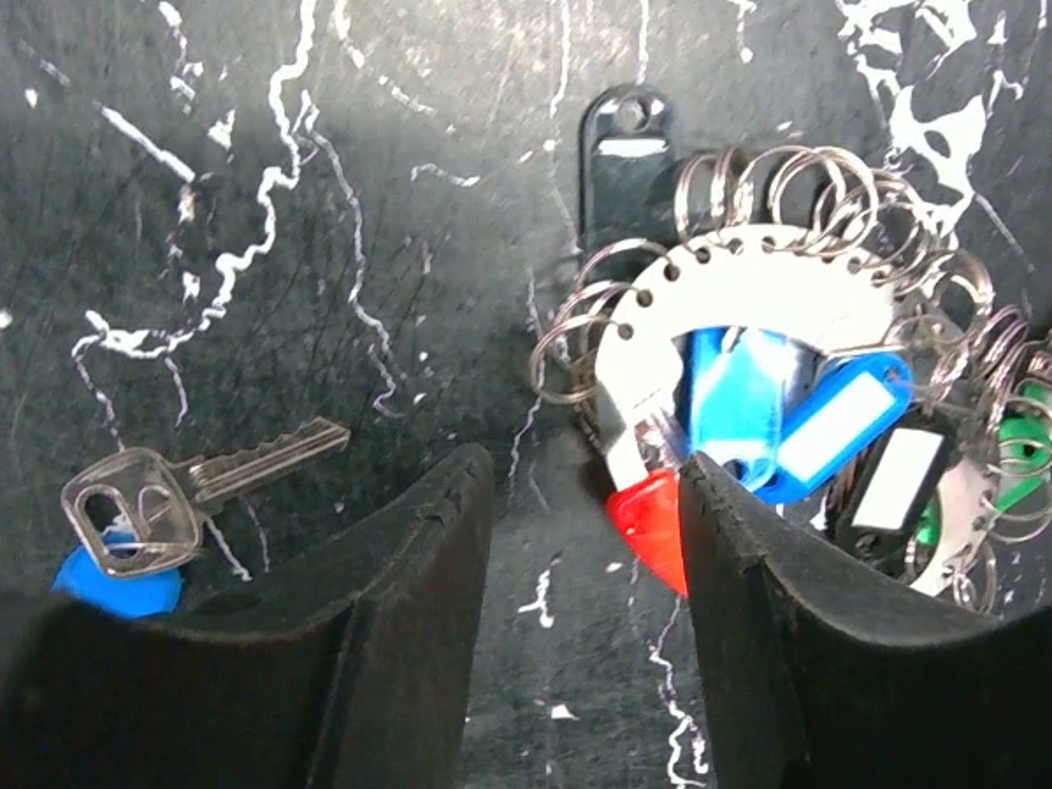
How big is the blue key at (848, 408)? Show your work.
True size ≈ 4.1 cm
Edges: (774, 473), (903, 361)
Size in pixels = √((903 − 774)² + (473 − 361)²) = 171 px
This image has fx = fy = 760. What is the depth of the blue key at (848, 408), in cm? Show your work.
Distance from the camera = focal length × true size ÷ size in pixels = 760 × 4.1 ÷ 171 = 18.2 cm
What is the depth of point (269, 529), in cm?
16.0
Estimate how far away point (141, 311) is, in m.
0.141
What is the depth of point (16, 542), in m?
0.146
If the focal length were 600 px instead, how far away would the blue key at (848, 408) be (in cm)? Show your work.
Distance from the camera = focal length × true size ÷ size in pixels = 600 × 4.1 ÷ 171 = 14.4 cm
